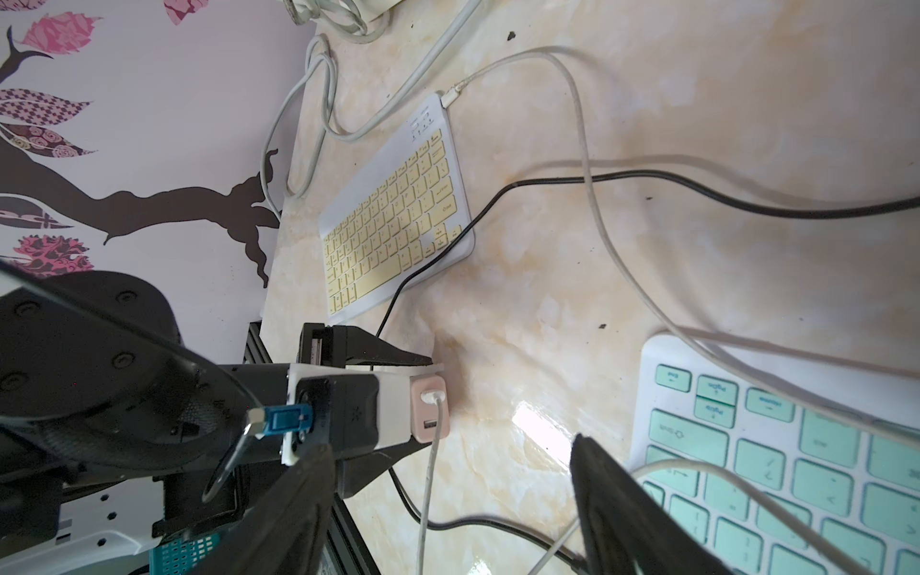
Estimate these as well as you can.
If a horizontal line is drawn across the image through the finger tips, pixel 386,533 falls below it.
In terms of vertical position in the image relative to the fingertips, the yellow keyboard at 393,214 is further up.
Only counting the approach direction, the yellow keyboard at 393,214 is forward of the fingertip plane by 26.3cm.
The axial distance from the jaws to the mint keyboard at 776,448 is 2.9cm.
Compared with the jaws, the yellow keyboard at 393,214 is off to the left.
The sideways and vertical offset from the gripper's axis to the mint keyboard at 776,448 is 13.6cm to the right and 3.2cm down.
